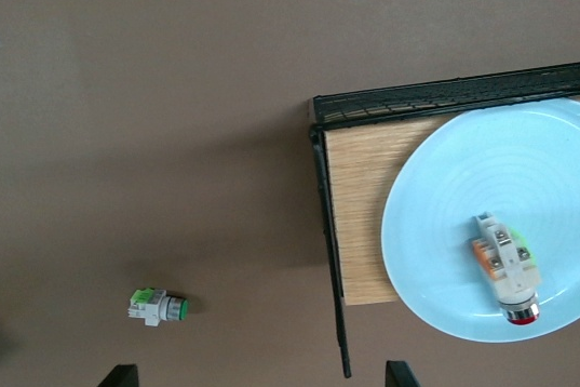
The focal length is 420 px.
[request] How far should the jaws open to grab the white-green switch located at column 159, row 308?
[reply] 44 mm
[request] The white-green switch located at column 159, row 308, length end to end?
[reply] 69 mm
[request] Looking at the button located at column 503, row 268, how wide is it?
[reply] 34 mm
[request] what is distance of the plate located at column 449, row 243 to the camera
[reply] 323 mm
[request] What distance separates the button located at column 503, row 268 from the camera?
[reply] 299 mm
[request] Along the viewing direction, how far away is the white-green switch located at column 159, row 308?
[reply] 501 mm
